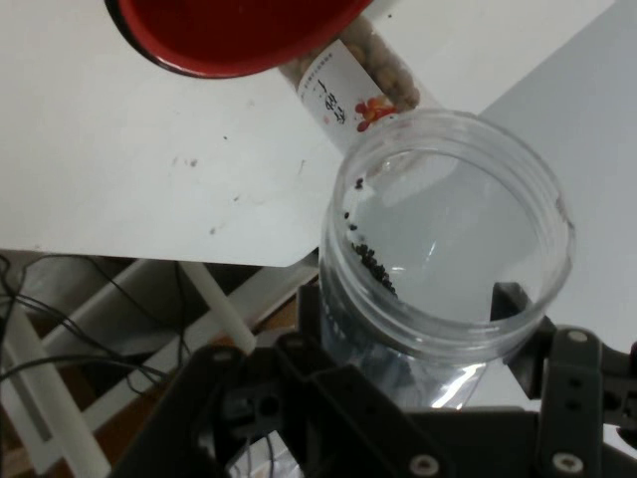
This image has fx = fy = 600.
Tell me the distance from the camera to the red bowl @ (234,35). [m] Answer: 0.266 meters
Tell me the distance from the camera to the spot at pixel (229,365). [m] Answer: 0.131 meters
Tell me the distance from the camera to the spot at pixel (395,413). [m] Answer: 0.104 meters
